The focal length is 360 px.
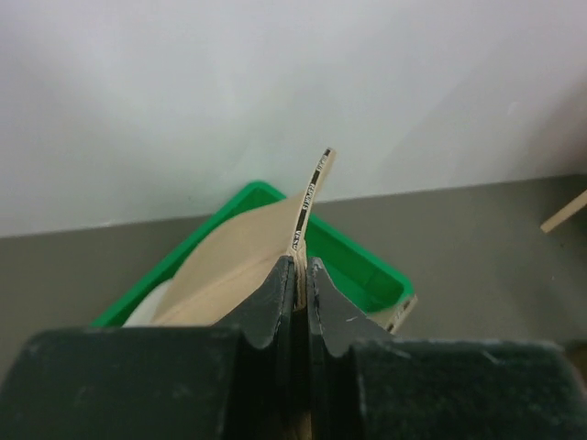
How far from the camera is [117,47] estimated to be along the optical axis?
0.958 ft

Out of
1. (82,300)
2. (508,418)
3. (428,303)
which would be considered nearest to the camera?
(508,418)

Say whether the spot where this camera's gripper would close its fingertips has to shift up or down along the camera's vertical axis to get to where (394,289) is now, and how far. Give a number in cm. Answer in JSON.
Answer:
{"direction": "down", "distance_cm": 6.4}

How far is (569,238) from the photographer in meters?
0.587

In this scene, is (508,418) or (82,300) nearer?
(508,418)

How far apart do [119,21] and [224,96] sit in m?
0.109

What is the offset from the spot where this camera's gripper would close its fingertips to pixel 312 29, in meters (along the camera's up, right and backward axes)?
(0.192, 0.012, -0.172)

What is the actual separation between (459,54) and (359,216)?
0.251 metres

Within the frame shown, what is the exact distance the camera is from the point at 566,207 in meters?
0.549

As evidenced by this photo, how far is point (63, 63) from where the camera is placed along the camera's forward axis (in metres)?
0.293

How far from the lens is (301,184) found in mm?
509

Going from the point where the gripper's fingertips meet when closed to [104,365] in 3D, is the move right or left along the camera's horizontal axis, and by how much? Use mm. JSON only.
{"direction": "left", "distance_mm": 19}

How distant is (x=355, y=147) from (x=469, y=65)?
0.519 feet

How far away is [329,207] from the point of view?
0.548m

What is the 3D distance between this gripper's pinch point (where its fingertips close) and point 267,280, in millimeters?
35

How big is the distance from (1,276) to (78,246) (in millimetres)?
84

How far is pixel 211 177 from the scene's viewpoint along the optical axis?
17.76 inches

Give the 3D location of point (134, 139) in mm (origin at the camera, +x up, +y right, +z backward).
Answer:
(85, -172, -374)

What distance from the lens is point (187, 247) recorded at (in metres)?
0.404

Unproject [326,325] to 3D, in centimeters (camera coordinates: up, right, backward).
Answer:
(-2.4, 0.6, -8.0)

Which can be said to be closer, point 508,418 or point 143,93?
point 508,418

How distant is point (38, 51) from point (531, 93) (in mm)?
546

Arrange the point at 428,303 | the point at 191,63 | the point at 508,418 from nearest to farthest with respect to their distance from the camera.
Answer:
1. the point at 508,418
2. the point at 191,63
3. the point at 428,303

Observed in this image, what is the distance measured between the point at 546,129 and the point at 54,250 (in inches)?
28.11

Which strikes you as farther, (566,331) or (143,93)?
(566,331)

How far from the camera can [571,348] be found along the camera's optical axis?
472 mm

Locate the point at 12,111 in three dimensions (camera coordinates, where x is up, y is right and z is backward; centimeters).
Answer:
(9.7, -25.5, -31.6)
